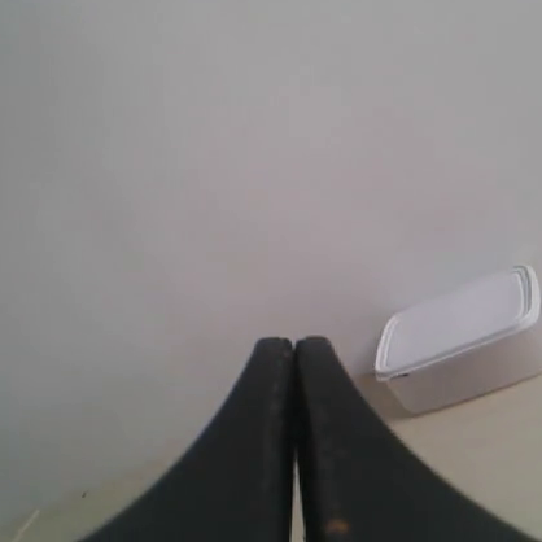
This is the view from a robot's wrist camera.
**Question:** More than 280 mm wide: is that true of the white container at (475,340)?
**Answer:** No.

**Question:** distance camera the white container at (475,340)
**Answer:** It's 63.9 cm away.

